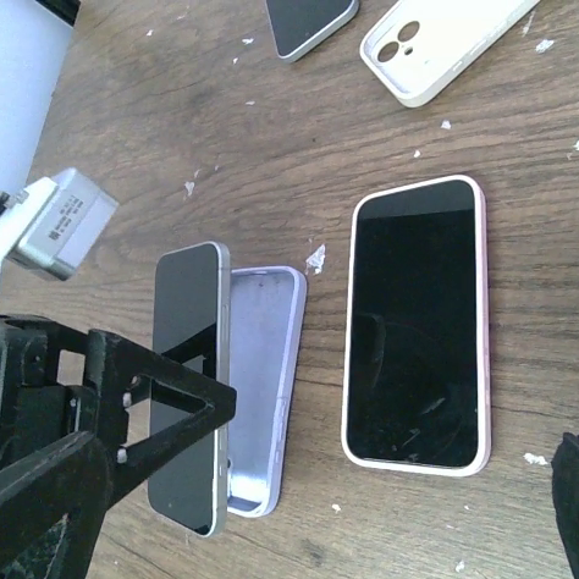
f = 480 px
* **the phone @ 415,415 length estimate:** 15 centimeters.
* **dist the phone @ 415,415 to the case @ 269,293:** 13 centimeters.
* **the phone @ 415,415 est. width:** 8 centimeters.
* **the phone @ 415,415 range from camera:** 23 centimeters.
